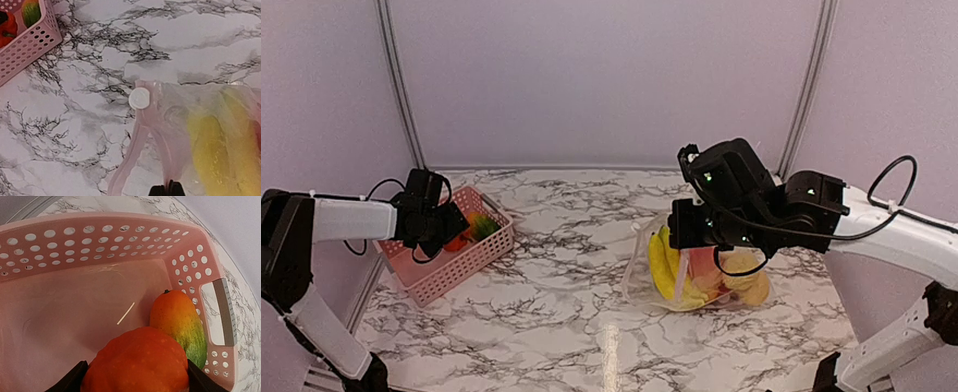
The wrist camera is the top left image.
From the viewpoint of this photo, the point at (217, 3) is 15.4 inches away.
As for the point at (133, 54) and the point at (179, 195), the farther away is the point at (133, 54).
From the lens, the point at (62, 24) is about 19.4 inches away.
From the lens, the point at (57, 27) is about 18.4 inches away.
Going straight from the point at (62, 24) to the point at (3, 29) covers 4.9 inches.
The point at (91, 101) has a depth from the camera of 16.1 inches.
The straight-line distance between the point at (91, 101) and the point at (179, 195) is 13.2 inches.
